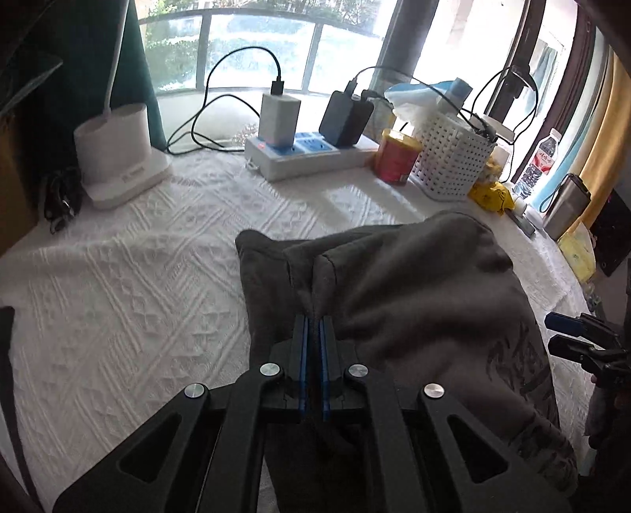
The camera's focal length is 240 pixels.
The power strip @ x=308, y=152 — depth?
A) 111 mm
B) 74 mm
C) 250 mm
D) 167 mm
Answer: C) 250 mm
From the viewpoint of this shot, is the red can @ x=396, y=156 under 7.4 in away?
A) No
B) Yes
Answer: A) No
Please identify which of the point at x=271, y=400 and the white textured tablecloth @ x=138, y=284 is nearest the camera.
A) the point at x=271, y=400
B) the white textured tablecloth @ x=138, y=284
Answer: A) the point at x=271, y=400
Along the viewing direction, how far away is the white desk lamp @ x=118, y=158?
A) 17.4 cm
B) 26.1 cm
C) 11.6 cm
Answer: A) 17.4 cm
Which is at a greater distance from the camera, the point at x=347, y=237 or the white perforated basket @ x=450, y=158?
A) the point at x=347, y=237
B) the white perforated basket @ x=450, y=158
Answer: B) the white perforated basket @ x=450, y=158
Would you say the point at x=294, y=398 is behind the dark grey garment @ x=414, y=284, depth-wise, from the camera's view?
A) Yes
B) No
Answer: B) No
